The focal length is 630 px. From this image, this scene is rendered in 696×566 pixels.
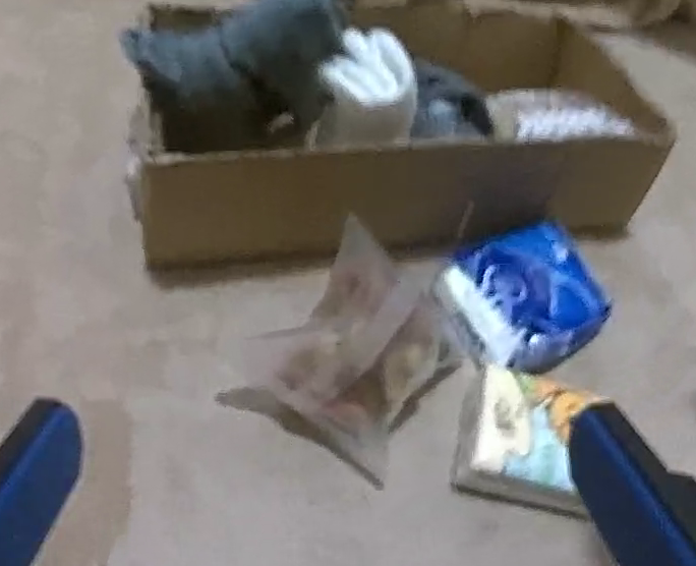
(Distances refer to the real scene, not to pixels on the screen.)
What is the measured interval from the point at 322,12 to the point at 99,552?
0.22 metres

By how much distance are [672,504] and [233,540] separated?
16.2 cm

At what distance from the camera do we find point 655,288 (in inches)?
12.04

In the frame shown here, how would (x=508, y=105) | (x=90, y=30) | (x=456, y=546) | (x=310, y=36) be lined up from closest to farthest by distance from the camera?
(x=456, y=546) < (x=310, y=36) < (x=508, y=105) < (x=90, y=30)

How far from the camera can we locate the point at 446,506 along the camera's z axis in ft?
0.74

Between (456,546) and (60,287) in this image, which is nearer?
(456,546)

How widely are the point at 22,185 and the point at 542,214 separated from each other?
260 millimetres

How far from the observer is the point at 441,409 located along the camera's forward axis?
0.25m

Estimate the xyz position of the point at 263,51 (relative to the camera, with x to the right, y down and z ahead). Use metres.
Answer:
(-0.035, -0.095, 0.243)

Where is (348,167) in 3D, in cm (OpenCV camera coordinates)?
(0.0, -4.4, 23.7)

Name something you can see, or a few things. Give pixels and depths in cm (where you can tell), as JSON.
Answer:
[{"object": "cartoon card packet", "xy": [528, 442], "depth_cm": 22.1}, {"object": "cardboard box", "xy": [407, 190], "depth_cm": 25.7}, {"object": "blue packet", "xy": [522, 303], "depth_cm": 26.1}, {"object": "clear snack bag", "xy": [354, 353]}]

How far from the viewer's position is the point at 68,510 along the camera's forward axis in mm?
199

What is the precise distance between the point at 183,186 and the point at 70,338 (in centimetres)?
7.9

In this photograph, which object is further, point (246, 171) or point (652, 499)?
point (246, 171)

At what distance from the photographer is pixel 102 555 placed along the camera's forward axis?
19.3 cm

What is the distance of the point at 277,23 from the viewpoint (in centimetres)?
23.7

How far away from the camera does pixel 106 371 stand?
23.2cm

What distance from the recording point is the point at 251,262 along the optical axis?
274 millimetres
